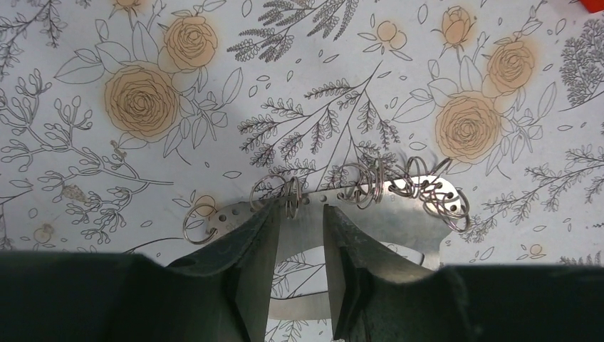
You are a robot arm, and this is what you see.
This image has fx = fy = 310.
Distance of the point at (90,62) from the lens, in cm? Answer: 15.8 centimetres
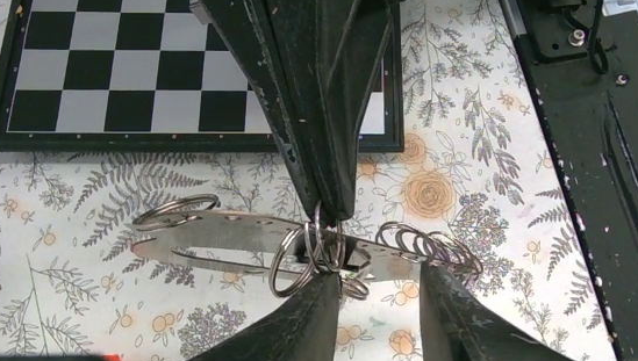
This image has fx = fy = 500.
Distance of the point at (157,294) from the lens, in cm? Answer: 38.1 centimetres
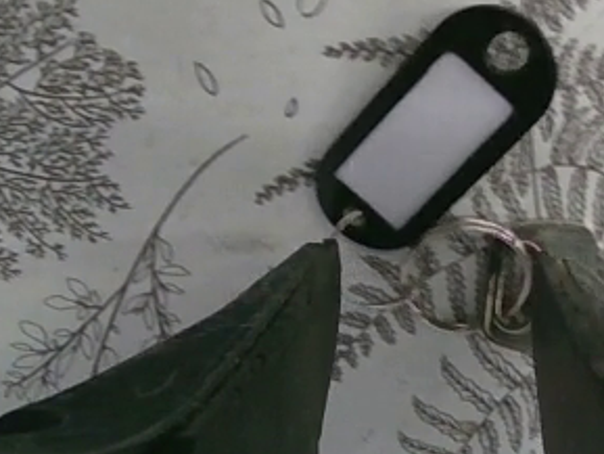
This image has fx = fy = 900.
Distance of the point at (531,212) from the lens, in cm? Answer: 15.4 centimetres
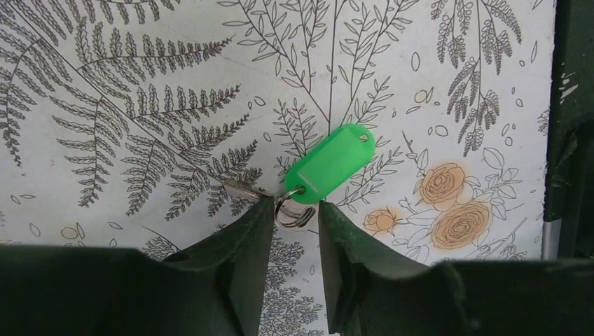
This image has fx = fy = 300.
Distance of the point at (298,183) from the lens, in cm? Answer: 14.6 centimetres
